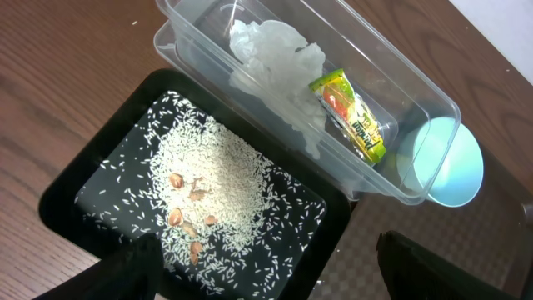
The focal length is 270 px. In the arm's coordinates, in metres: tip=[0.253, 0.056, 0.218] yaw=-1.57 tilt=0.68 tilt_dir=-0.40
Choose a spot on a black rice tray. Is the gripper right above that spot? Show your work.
Black rice tray: at (258, 219)
Where the gripper would land: (207, 209)
Gap right in the image ≈ 0.060 m
Gap up in the image ≈ -0.012 m
Image right, in the arm's axes = (cos(yaw), sin(yaw)) = (cos(-1.57), sin(-1.57)) = (0.001, -1.000)
Image up, in the arm's axes = (-sin(yaw), cos(yaw)) = (1.000, 0.001)
Move = gap right × image right + gap up × image up = 0.060 × (0.001, -1.000) + (-0.012) × (1.000, 0.001) = (-0.012, -0.060) m
Target = tip + move = (0.253, 0.056) + (-0.012, -0.060) = (0.241, -0.004) m
Distance to move = √((-0.012)² + (-0.060)²) = 0.061 m
Lined up (within 0.02 m)? 0.061 ≥ 0.02, so no
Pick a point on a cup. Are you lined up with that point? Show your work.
Cup: at (454, 190)
Where the gripper would land: (207, 209)
Gap right in the image ≈ 0.332 m
Gap up in the image ≈ 0.025 m
Image right, in the arm's axes = (cos(yaw), sin(yaw)) = (cos(-1.57), sin(-1.57)) = (0.001, -1.000)
Image up, in the arm's axes = (-sin(yaw), cos(yaw)) = (1.000, 0.001)
Move = gap right × image right + gap up × image up = 0.332 × (0.001, -1.000) + 0.025 × (1.000, 0.001) = (0.025, -0.332) m
Target = tip + move = (0.253, 0.056) + (0.025, -0.332) = (0.278, -0.276) m
Distance to move = √(0.025² + (-0.332)²) = 0.333 m
Lined up (within 0.02 m)? 0.333 ≥ 0.02, so no
